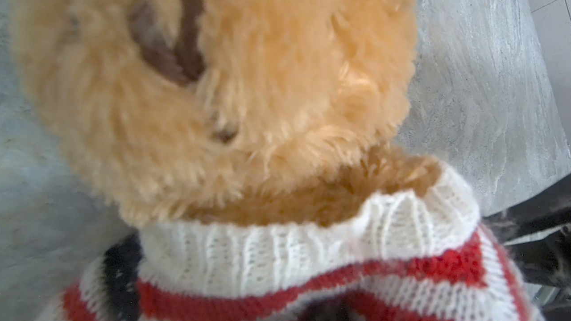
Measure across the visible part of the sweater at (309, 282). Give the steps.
Actual span ≈ 12.5 cm
Opposite edges: (77, 282), (521, 282)
Span in pixels = 521 - 77 = 444 px
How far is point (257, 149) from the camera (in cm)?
6.8
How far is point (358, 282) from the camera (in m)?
0.077
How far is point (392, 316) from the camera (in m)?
0.070
